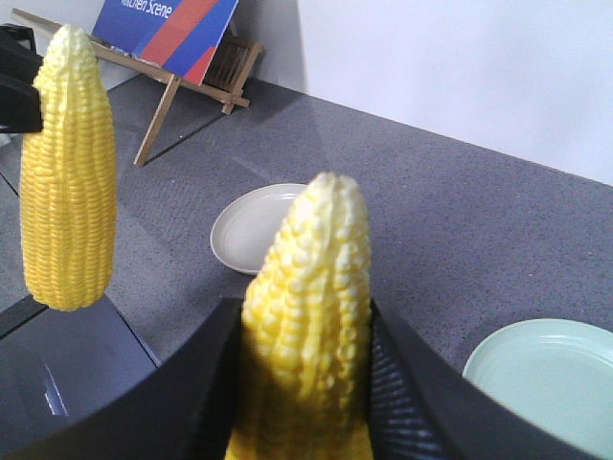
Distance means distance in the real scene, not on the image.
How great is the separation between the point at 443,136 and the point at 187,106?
61.4cm

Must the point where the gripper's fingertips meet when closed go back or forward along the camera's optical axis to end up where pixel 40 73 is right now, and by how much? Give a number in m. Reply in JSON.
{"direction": "forward", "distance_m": 0.120}

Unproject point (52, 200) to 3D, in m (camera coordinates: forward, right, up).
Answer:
(0.267, -0.142, 0.008)

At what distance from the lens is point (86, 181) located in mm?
269

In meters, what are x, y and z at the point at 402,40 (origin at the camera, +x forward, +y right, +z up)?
(0.790, 0.159, 0.289)

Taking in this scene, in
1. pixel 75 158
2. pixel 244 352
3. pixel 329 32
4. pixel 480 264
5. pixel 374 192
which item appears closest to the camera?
pixel 244 352

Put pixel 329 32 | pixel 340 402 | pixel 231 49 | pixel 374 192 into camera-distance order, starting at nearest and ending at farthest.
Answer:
pixel 340 402, pixel 374 192, pixel 329 32, pixel 231 49

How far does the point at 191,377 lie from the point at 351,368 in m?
0.027

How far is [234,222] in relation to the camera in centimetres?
76.1

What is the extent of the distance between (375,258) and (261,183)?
29.4 cm

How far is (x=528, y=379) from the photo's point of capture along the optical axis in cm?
46.9

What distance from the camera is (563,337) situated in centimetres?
49.3

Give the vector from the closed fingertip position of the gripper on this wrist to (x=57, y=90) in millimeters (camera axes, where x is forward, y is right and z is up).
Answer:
(120, -125, 93)

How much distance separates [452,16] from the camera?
0.707 m

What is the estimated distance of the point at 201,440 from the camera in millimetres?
61

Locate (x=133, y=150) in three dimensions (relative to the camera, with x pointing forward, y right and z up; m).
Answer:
(1.014, -0.369, 0.136)

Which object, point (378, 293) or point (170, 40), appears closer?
point (378, 293)

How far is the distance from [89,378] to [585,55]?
774mm

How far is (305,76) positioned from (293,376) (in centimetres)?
102.0

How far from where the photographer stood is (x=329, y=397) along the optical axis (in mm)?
74

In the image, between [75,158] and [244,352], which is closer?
[244,352]

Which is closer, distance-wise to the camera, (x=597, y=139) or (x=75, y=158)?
(x=75, y=158)

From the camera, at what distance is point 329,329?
9.8cm

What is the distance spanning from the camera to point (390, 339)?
0.309ft

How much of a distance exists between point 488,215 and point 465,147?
18.0cm

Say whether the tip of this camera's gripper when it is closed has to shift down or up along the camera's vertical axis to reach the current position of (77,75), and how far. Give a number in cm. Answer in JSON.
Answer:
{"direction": "up", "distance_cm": 10.1}

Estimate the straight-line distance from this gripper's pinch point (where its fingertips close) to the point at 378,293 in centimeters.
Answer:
49.9
